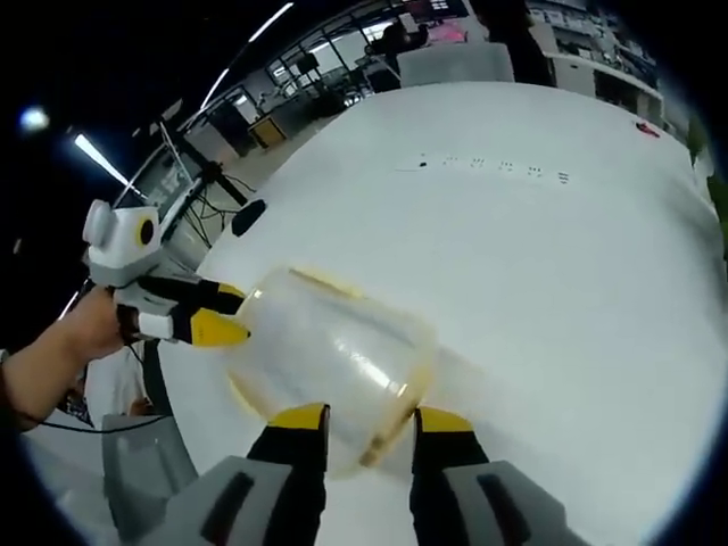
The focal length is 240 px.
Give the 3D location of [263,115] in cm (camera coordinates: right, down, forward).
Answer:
(-207.4, -356.2, 358.5)

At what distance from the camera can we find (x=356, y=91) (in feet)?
11.26

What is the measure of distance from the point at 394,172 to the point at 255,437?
42.1cm

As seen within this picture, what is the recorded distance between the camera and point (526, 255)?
0.634ft

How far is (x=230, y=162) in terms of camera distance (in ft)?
13.94

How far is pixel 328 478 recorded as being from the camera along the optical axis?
0.541 feet

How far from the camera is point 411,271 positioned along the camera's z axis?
9.53 inches

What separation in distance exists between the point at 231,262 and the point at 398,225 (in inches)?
14.11

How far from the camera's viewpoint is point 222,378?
0.28m

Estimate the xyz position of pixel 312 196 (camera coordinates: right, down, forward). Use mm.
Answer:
(-100, -178, 422)

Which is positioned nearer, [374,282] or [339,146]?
[374,282]

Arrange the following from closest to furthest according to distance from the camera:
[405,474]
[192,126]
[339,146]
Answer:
[405,474], [339,146], [192,126]

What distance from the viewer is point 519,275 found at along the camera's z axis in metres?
0.19

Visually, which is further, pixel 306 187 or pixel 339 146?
pixel 339 146

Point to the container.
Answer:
[330,352]

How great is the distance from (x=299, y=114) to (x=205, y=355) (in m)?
4.98

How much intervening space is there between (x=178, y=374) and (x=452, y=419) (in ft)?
1.64

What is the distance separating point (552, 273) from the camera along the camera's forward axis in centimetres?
17.2
